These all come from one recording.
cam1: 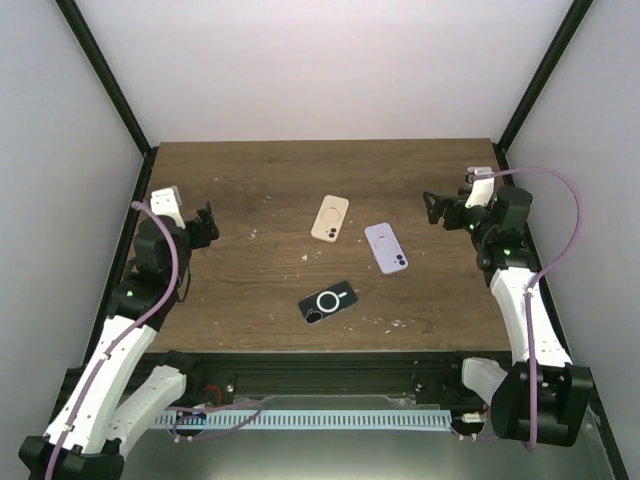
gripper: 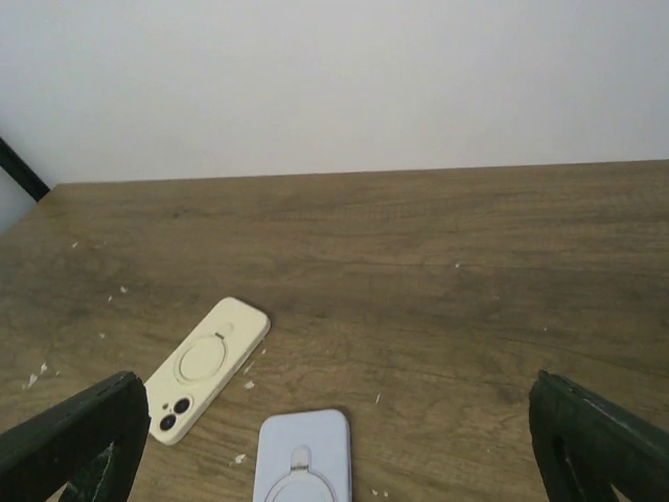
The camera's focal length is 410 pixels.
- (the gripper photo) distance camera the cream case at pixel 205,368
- 40.4 cm.
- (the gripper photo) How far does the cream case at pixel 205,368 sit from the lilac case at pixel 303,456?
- 14.1 cm.
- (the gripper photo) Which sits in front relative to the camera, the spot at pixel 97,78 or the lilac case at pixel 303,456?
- The lilac case at pixel 303,456.
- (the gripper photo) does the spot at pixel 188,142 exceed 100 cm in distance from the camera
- Nope.
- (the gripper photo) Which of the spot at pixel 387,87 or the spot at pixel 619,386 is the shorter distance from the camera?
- The spot at pixel 619,386.
